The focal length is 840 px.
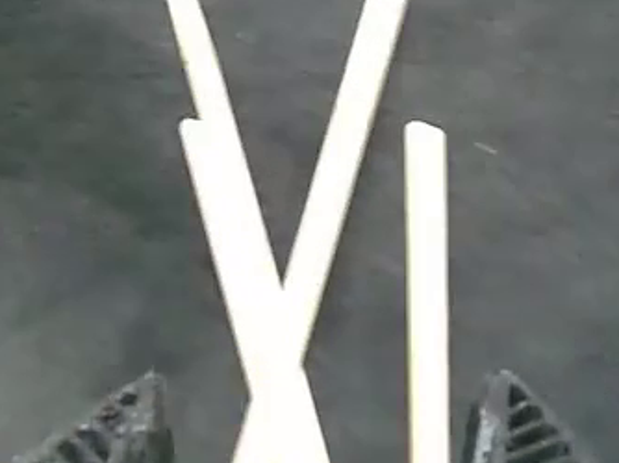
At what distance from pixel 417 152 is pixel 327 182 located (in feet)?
0.07

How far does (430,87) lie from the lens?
211 mm

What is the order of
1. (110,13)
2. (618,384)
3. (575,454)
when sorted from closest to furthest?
(575,454) < (618,384) < (110,13)

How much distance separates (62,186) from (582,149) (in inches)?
5.01

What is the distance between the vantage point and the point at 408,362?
186 millimetres

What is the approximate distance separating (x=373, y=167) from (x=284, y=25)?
0.05 meters

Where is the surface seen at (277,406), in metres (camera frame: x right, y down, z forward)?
(-0.007, 0.039, 0.187)

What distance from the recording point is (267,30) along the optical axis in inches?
8.84

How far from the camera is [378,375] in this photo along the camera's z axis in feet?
0.61

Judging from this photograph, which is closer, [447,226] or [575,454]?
[575,454]

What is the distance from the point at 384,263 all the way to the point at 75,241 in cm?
7.8

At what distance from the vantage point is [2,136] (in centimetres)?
22.5

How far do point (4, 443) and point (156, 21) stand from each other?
11.8 cm

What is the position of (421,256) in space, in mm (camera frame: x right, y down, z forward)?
(25, 6, 195)

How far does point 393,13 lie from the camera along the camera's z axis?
220 millimetres

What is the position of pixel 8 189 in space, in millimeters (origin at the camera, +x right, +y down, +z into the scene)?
(-80, -11, 219)

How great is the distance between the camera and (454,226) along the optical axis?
196mm

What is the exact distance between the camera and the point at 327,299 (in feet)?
0.64

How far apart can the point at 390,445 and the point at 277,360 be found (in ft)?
0.10

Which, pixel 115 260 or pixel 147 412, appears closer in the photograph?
pixel 147 412

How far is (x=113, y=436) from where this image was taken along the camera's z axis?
0.359 ft

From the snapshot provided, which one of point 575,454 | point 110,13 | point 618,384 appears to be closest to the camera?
point 575,454

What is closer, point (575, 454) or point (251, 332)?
point (575, 454)
